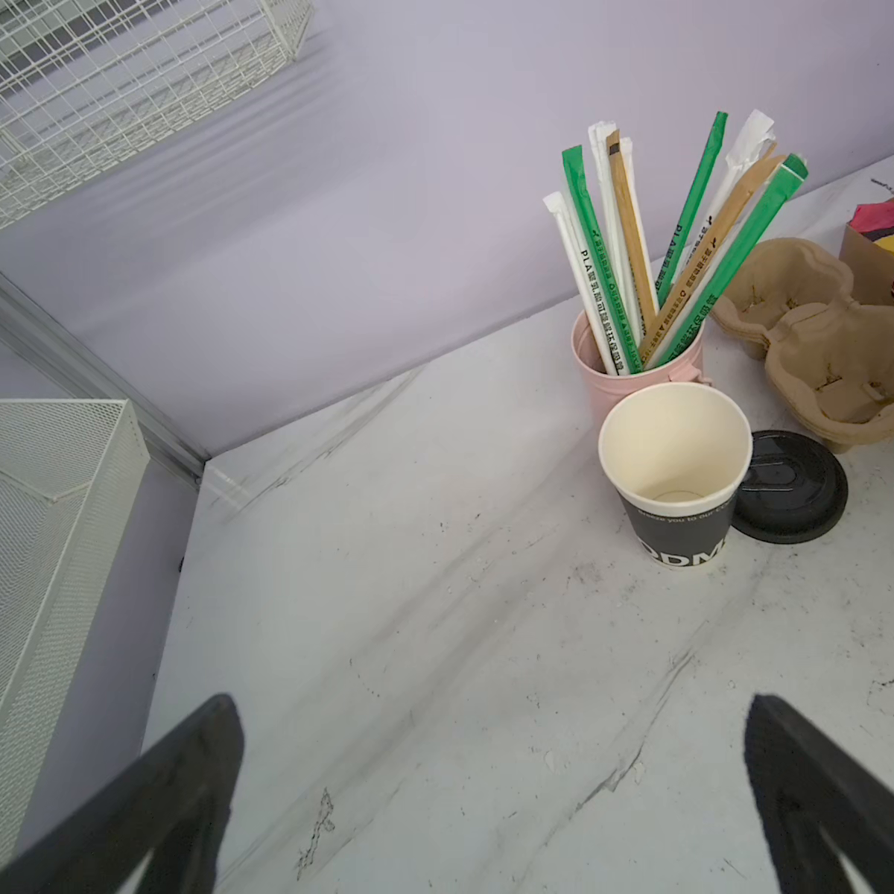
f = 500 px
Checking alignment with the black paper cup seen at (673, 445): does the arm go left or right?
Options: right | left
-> right
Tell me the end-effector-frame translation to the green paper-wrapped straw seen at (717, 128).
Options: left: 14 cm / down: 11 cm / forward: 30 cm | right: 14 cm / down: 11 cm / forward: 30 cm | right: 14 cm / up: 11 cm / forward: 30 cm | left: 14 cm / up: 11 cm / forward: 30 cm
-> right: 14 cm / up: 11 cm / forward: 30 cm
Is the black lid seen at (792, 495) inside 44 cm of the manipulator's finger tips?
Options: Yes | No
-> Yes
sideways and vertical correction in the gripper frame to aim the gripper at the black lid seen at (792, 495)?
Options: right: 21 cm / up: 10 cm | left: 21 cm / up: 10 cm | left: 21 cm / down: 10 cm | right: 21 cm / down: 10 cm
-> right: 21 cm / down: 10 cm
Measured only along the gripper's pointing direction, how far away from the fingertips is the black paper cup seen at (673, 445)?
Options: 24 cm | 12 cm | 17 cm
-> 24 cm
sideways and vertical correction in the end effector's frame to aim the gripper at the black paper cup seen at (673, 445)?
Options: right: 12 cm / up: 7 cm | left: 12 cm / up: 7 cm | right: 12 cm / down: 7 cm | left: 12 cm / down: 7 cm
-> right: 12 cm / down: 7 cm
